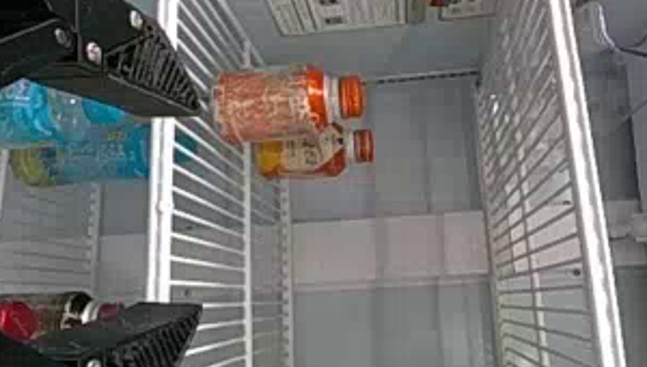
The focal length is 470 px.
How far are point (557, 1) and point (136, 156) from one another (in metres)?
0.44

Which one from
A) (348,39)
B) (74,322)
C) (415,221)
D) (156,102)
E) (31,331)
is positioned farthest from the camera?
(415,221)

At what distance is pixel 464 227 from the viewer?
614 millimetres

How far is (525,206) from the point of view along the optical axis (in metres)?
0.43

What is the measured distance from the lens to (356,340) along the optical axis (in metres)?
0.62

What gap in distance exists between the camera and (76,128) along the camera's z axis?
0.42 m

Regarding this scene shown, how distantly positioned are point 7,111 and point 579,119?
43.6 centimetres

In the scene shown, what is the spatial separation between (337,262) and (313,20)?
30.8 centimetres

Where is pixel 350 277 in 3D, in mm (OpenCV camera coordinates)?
(37, 127, 628)

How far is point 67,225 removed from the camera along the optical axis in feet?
2.23

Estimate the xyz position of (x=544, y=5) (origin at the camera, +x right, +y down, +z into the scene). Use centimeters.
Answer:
(16.2, -13.0, 33.7)

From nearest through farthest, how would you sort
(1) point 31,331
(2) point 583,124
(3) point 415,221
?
(2) point 583,124
(1) point 31,331
(3) point 415,221

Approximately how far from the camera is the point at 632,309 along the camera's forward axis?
556 mm

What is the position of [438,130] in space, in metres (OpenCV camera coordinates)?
(0.167, -0.076, 0.670)

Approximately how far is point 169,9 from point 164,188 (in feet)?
0.45

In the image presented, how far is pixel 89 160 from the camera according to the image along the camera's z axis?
0.54m

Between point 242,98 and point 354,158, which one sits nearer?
point 242,98

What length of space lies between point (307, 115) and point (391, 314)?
335 mm

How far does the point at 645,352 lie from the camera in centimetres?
54.2

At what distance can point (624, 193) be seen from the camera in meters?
0.59

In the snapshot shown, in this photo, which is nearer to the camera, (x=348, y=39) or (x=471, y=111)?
(x=348, y=39)

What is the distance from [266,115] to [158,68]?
0.25 m

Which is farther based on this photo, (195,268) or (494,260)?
(195,268)
